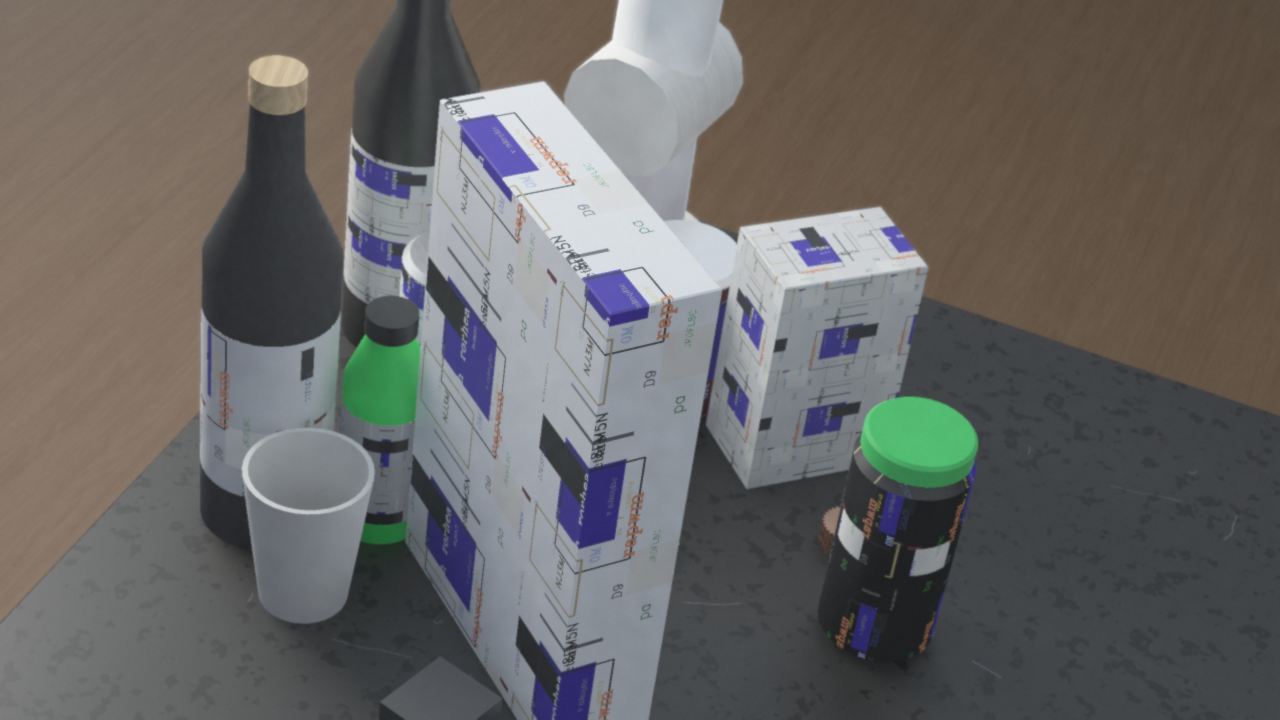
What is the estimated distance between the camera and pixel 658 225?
3.879ft

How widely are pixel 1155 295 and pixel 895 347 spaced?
1.418 metres

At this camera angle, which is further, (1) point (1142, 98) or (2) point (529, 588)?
(1) point (1142, 98)

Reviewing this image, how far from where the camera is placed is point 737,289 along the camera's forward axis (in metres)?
1.476

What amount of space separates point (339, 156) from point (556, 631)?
1.669 meters

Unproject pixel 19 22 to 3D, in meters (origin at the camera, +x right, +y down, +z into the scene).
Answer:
(-0.759, -0.413, 3.002)

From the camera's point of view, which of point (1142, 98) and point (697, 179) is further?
point (1142, 98)

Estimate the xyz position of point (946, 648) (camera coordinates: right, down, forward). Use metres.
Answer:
(0.177, 0.167, 1.419)

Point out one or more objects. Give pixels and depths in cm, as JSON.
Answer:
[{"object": "cup", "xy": [306, 541], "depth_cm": 132.5}]

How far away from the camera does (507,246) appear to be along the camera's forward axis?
47.67 inches

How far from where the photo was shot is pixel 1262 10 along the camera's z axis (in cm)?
340.0

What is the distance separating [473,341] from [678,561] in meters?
0.243

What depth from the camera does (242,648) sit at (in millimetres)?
1354

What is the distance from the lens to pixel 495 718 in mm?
1310

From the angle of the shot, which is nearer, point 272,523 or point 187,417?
point 272,523

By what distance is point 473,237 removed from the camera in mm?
1247

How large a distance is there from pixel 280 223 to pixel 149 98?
65.95 inches

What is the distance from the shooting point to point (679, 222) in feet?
5.028
